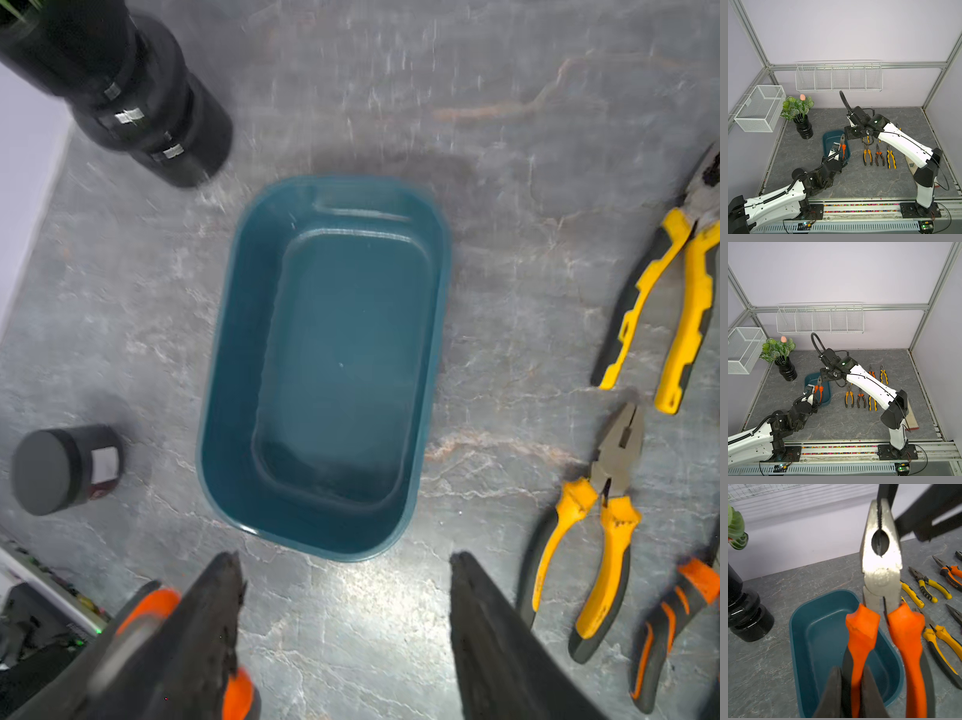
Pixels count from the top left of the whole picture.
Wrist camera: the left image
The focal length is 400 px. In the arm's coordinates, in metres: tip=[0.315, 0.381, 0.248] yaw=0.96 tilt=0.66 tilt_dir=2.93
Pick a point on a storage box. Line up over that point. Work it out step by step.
Storage box: pixel (224, 373)
Going straight down, the gripper lands at: (416, 473)
Gap right in the picture ≈ -0.147 m
Gap up in the picture ≈ 0.062 m
Picture right, in the arm's axes = (cos(yaw), sin(yaw)) = (cos(0.96), sin(0.96)) = (0.574, 0.819)
Picture up, in the arm's axes = (-sin(yaw), cos(yaw)) = (-0.819, 0.574)
Move = gap right * picture right + gap up * picture up = -0.147 * (0.574, 0.819) + 0.062 * (-0.819, 0.574) = (-0.135, -0.085) m
Goal = tip + move = (0.315, 0.381) + (-0.135, -0.085) = (0.180, 0.296) m
Length of the move = sqrt((-0.135)^2 + (-0.085)^2) = 0.160 m
Already lined up (within 0.02 m)? 0.160 >= 0.02, so no
